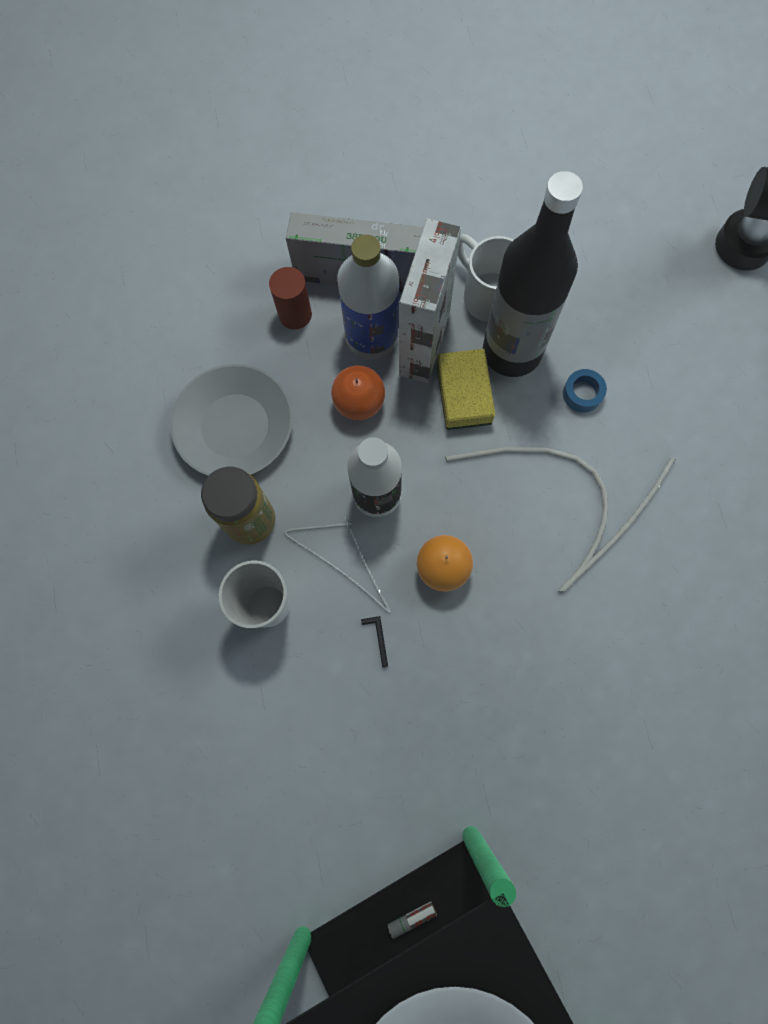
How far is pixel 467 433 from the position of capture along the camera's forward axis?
0.897 m

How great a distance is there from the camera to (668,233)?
0.963 m

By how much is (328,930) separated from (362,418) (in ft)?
1.829

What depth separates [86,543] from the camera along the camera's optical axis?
87.0cm

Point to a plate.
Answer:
(231, 419)

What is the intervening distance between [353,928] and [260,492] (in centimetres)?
46.2

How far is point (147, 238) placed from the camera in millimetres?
976

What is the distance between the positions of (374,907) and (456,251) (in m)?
0.701

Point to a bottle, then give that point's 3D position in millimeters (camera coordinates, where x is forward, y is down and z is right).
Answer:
[369, 299], at (795, -231, -16)

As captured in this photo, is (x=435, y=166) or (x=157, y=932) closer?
(x=157, y=932)

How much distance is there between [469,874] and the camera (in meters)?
0.765

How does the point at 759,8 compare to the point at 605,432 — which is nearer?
the point at 605,432

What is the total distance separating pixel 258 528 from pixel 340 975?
18.44 inches

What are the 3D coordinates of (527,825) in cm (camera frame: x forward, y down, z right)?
(78.1, 33.5, 15.3)

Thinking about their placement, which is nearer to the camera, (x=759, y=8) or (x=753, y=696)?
(x=753, y=696)

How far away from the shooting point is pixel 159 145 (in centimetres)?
101.4

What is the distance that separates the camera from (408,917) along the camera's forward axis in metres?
0.745

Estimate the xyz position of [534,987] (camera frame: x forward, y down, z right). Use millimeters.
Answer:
(526, 342, 108)

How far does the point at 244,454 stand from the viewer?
89.1 cm
